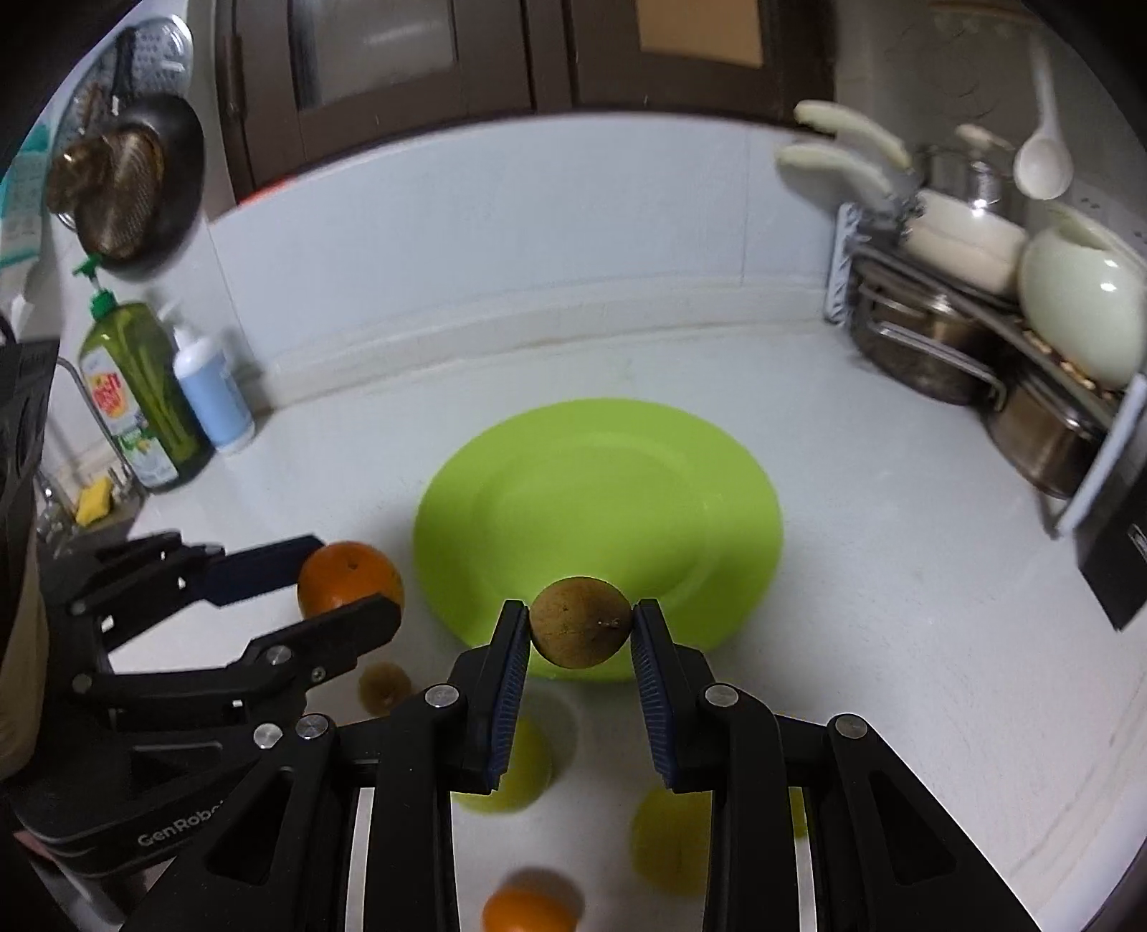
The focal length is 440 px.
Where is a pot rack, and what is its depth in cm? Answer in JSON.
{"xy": [858, 237], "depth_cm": 37.9}
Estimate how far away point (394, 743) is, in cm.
6.2
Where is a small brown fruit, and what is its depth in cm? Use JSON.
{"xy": [579, 619], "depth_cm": 10.8}
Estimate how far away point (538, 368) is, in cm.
42.7
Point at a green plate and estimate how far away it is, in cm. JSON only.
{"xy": [639, 496], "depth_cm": 28.3}
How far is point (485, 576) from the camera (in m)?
0.241
